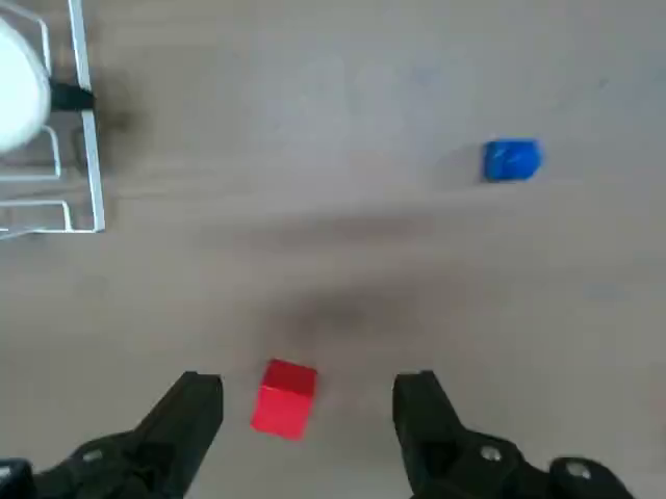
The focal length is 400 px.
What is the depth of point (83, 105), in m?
0.300
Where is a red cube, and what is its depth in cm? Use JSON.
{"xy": [283, 397], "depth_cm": 36.2}
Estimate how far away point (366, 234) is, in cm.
37.0
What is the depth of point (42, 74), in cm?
26.0
